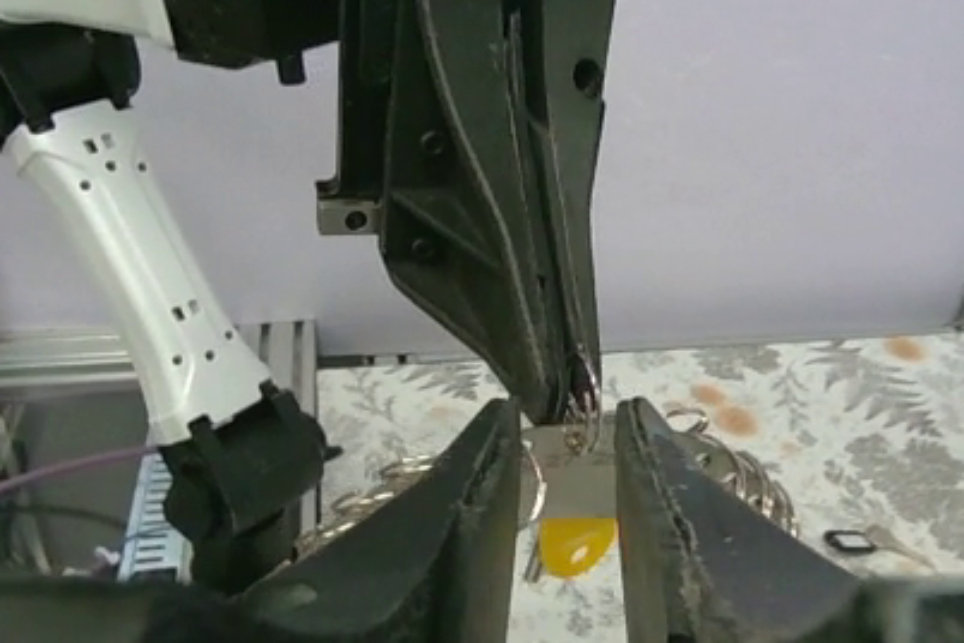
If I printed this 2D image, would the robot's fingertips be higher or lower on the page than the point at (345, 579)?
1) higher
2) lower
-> 1
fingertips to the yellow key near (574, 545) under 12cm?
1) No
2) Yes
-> 2
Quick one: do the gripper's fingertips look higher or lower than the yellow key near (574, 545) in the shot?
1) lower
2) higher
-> 2
